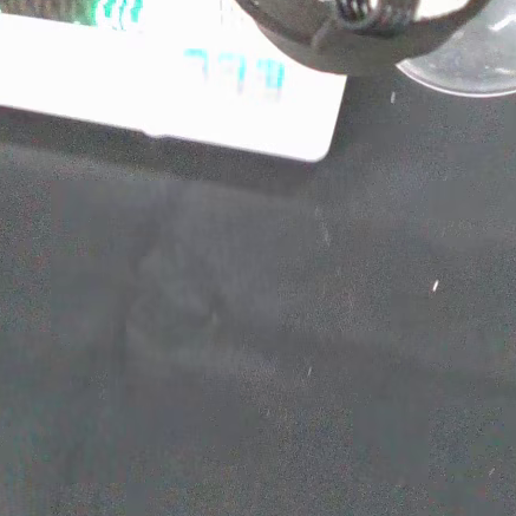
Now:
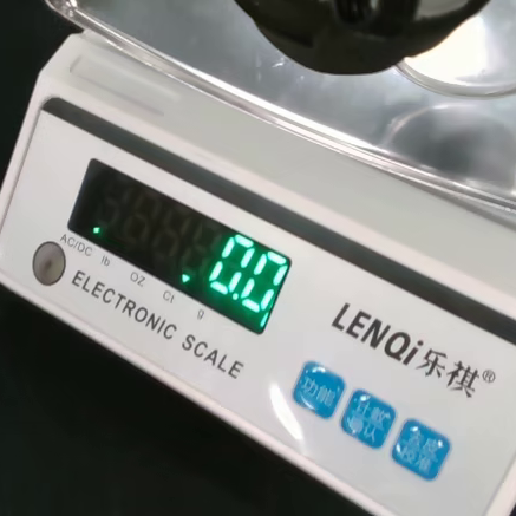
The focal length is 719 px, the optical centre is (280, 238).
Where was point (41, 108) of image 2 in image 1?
out of view
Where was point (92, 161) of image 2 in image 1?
out of view
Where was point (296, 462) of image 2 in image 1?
[192, 123]
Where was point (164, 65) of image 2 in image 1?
out of view
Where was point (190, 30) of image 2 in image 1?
out of view
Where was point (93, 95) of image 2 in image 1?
out of view
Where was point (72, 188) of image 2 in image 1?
out of view
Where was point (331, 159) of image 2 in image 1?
out of view
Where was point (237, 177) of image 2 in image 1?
out of view
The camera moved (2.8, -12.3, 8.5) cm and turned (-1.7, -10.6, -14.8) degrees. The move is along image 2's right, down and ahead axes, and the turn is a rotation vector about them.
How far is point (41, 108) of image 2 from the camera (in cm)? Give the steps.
Match in image 1: out of view, so can't triangulate
Depth by eye ≈ 23.8 cm
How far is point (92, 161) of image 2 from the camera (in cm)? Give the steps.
Match in image 1: out of view, so can't triangulate
Depth by eye ≈ 23.2 cm
